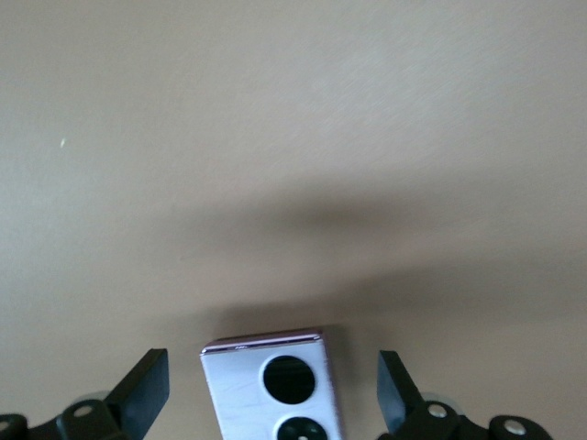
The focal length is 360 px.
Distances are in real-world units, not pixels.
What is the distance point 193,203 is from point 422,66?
145mm

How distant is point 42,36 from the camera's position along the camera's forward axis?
200mm

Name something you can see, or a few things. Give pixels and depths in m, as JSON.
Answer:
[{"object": "lavender phone", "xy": [240, 394], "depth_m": 0.213}]

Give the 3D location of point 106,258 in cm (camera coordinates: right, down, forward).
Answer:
(-12.0, 2.2, 22.3)

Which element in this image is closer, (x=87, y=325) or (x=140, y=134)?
(x=140, y=134)

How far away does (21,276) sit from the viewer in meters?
0.233

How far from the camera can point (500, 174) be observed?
0.601 feet

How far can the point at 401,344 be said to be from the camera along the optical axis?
0.208 meters

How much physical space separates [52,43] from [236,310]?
0.187 m

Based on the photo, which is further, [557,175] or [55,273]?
[55,273]

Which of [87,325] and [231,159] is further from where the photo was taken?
[87,325]

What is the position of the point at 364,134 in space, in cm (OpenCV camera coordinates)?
(3.6, -4.8, 18.8)

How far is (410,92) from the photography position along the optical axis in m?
0.181

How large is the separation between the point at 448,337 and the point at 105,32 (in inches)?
10.17

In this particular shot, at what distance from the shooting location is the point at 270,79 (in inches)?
7.44

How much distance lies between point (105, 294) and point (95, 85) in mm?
128

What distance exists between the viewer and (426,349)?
20.6 centimetres

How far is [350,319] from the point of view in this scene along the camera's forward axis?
0.688ft
